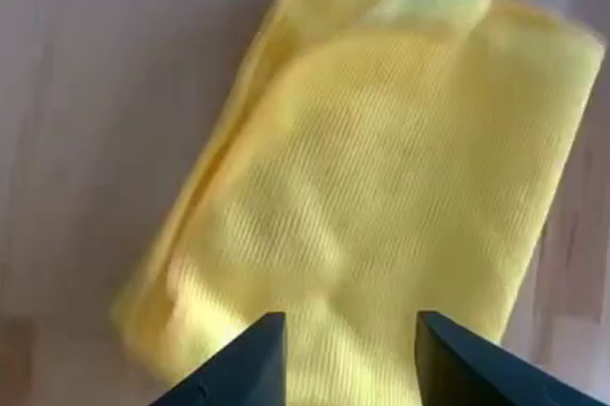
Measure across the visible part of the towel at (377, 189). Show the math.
True size: about 14.1 cm
Edge pixels: (218, 123), (533, 255)
Size in the image = sqrt((533 - 218)^2 + (255 - 123)^2) = 342 px
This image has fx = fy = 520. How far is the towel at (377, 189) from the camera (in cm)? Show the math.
Depth = focal length * true size / size in the image = 520 * 14.1 / 342 = 21.4 cm
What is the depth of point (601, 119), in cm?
26.3
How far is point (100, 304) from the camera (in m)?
0.180
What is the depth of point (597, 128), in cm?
26.2
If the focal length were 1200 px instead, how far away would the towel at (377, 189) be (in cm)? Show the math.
Depth = focal length * true size / size in the image = 1200 * 14.1 / 342 = 49.5 cm
